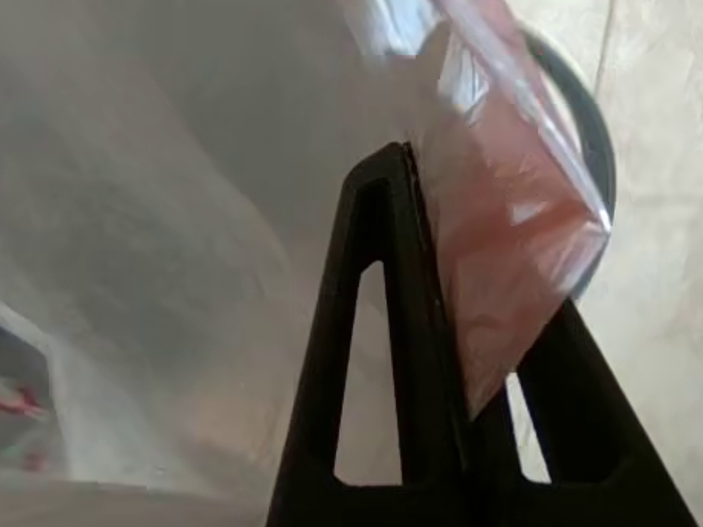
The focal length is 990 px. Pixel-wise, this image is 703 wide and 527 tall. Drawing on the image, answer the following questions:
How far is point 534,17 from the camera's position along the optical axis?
1.808ft

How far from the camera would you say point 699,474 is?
727 millimetres

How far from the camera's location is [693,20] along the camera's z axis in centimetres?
56.4

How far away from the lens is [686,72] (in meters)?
0.58

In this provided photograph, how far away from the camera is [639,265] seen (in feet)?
2.09

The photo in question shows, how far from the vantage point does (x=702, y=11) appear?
0.56 metres

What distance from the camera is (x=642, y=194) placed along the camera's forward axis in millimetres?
612
